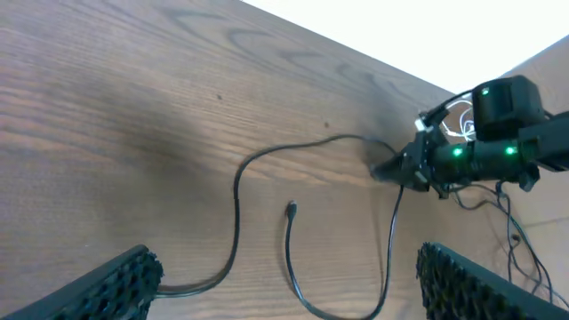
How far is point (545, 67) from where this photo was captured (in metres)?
0.752

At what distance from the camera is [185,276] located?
0.934 ft

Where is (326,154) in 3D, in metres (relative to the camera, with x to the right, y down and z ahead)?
(0.065, -0.011, 0.468)

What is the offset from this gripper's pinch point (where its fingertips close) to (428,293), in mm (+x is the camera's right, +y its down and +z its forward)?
(48, 10, -1)

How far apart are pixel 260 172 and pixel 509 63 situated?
82.6 cm

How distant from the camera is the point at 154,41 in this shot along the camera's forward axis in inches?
15.10

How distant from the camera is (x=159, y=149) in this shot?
32.5cm

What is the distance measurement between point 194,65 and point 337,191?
0.914 feet

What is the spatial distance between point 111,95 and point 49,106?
0.190ft

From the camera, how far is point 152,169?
1.023 ft

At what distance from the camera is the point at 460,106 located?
34.29 inches

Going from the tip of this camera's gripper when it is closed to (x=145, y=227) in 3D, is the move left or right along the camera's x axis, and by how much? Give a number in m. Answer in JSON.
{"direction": "left", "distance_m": 0.139}

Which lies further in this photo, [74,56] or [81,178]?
[74,56]

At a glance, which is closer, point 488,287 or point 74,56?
point 488,287

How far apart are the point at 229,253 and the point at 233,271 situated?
19mm

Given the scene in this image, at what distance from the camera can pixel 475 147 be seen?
0.363 meters

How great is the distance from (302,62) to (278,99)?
12.2 centimetres

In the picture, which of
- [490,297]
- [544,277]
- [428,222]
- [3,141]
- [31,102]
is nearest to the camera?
[490,297]

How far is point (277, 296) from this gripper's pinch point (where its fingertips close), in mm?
259

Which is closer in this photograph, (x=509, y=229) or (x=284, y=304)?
(x=284, y=304)

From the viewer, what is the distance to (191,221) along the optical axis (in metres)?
0.310

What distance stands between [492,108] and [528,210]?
58.3cm

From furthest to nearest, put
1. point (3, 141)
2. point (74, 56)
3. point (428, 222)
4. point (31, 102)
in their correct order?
point (428, 222)
point (74, 56)
point (31, 102)
point (3, 141)

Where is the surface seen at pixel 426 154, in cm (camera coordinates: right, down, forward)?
(19.4, -0.9, 39.9)

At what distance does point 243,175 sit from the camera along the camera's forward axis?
0.368 m

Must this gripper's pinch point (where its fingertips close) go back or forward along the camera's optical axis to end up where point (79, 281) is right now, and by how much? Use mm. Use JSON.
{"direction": "back", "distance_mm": 27}

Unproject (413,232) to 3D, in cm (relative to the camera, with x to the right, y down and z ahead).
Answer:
(22.1, 12.5, 50.1)
